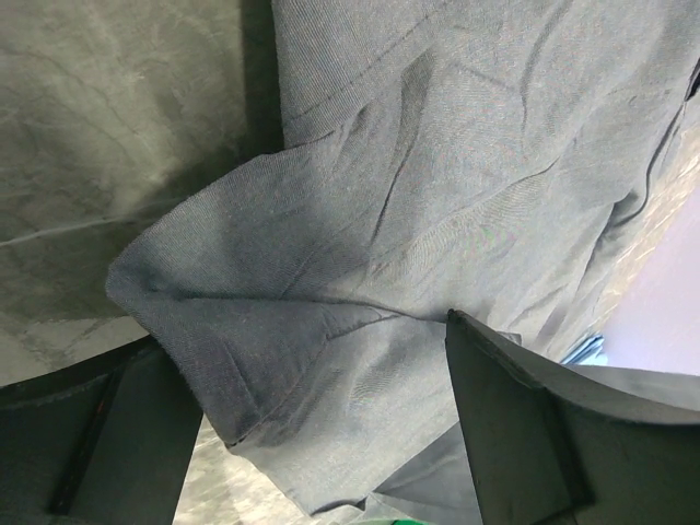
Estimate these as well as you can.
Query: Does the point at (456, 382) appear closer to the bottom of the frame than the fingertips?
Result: yes
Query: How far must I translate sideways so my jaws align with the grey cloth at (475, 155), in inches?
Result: right 2.1 inches
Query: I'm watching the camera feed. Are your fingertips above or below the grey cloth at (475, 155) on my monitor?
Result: below
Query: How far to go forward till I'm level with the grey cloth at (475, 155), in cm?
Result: 5.7 centimetres
